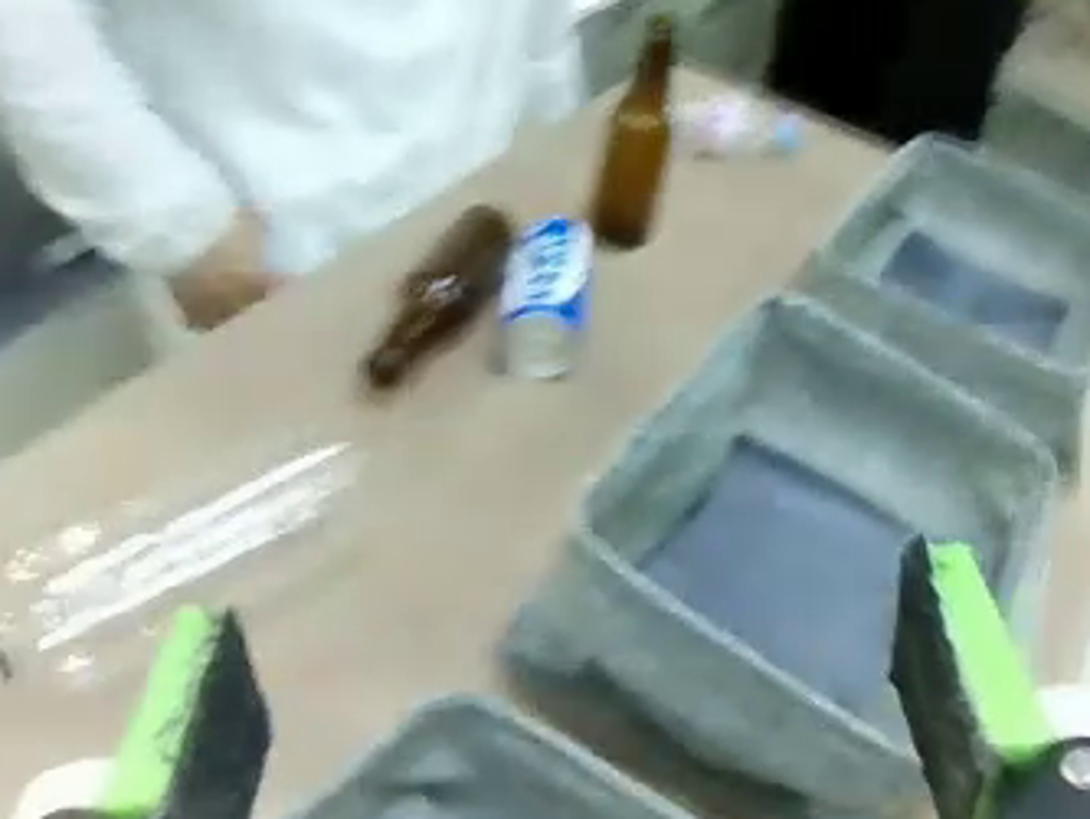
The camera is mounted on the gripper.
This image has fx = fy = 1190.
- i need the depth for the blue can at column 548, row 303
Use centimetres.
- The camera is 80 centimetres from the blue can at column 548, row 303.
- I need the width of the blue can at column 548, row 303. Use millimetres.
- Around 58 millimetres, I'd say.
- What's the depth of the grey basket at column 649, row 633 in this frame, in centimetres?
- 53 centimetres, roughly.
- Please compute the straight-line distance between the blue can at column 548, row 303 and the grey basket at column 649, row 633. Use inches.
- It comes to 12 inches.
